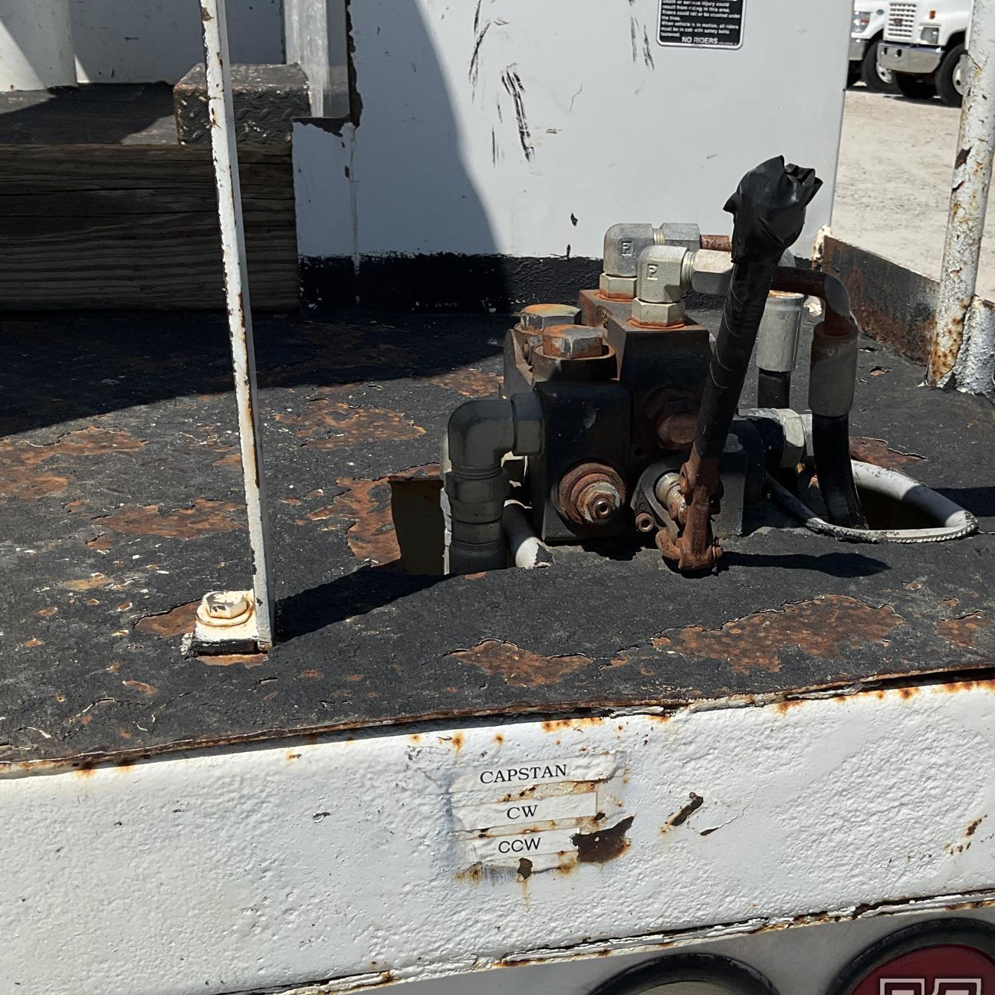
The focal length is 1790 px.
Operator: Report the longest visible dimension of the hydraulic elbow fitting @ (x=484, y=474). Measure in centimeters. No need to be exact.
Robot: It's 10 centimeters long.
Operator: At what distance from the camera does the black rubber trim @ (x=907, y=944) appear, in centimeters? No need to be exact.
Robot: It's 103 centimeters away.
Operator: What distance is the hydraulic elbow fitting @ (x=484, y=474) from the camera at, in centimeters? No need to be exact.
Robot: About 105 centimeters.
